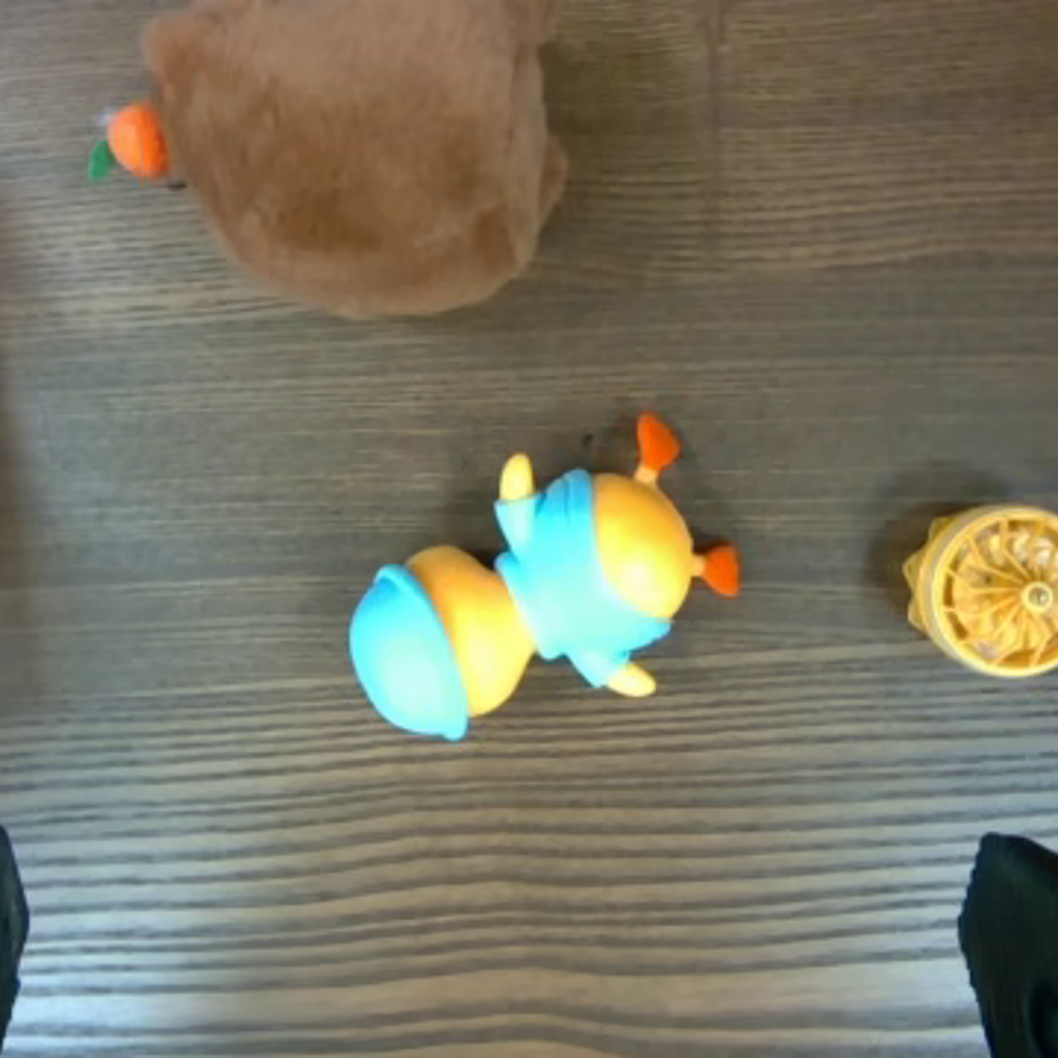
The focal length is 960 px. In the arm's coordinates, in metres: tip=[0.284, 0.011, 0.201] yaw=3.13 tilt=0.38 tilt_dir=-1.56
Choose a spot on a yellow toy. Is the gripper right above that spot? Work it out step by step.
Yellow toy: pixel (1000, 571)
Where the gripper would land: (507, 619)
Offset right in the image ≈ 0.144 m
Offset up in the image ≈ 0.014 m
Image right, in the arm's axes = (cos(yaw), sin(yaw)) = (cos(3.13), sin(3.13)) = (-1.000, 0.012)
Image up, in the arm's axes = (-sin(yaw), cos(yaw)) = (-0.012, -1.000)
Move = offset right · image right + offset up · image up = 0.144 · (-1.000, 0.012) + 0.014 · (-0.012, -1.000) = (-0.144, -0.012) m
New position = tip + move = (0.284, 0.011) + (-0.144, -0.012) = (0.140, -0.001) m
Length of the move = √((-0.144)² + (-0.012)²) = 0.144 m
Lined up (within 0.02 m)? 0.144 ≥ 0.02, so no
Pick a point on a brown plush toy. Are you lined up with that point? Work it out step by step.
Brown plush toy: pixel (368, 157)
Where the gripper would land: (507, 619)
Offset right in the image ≈ -0.032 m
Offset up in the image ≈ 0.113 m
Image right, in the arm's axes = (cos(yaw), sin(yaw)) = (cos(3.13), sin(3.13)) = (-1.000, 0.012)
Image up, in the arm's axes = (-sin(yaw), cos(yaw)) = (-0.012, -1.000)
Move = offset right · image right + offset up · image up = -0.032 · (-1.000, 0.012) + 0.113 · (-0.012, -1.000) = (0.031, -0.113) m
New position = tip + move = (0.284, 0.011) + (0.031, -0.113) = (0.315, -0.102) m
Length of the move = √(0.031² + (-0.113)²) = 0.117 m
Lined up (within 0.02 m)? 0.117 ≥ 0.02, so no
